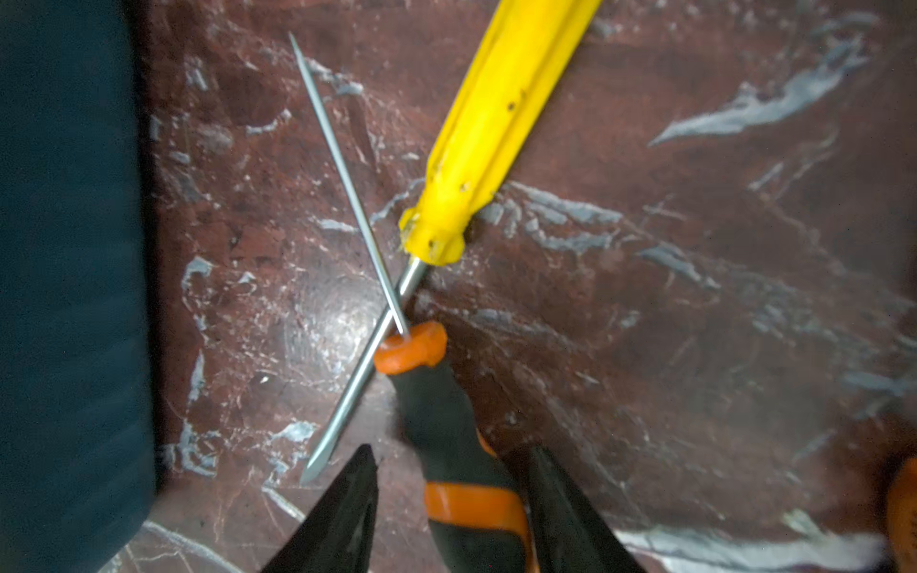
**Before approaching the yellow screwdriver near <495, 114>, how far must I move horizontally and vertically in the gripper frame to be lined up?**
right by 8 mm, up by 87 mm

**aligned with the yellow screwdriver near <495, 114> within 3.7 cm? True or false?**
false

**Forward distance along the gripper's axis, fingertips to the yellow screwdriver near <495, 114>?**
11 mm

